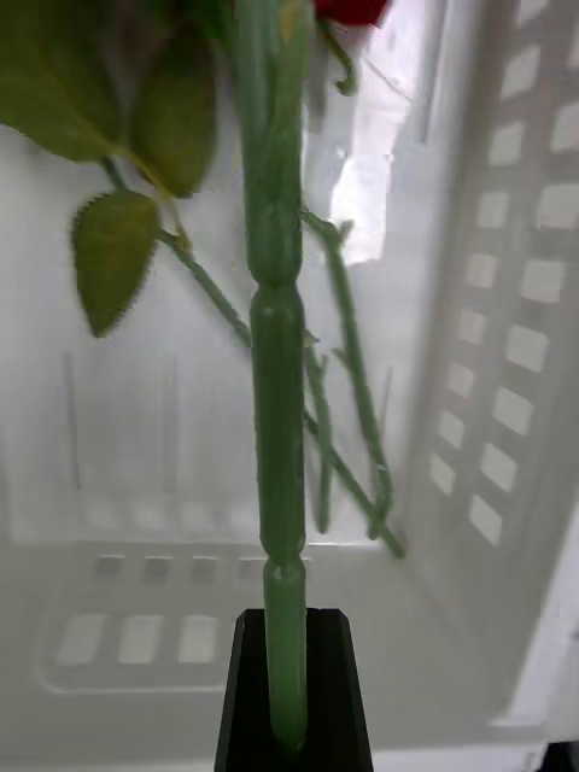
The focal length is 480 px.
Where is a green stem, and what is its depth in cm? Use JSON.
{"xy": [332, 243], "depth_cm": 21.7}
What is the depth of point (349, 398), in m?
0.241
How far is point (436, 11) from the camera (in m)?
0.192
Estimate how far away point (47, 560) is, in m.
0.241
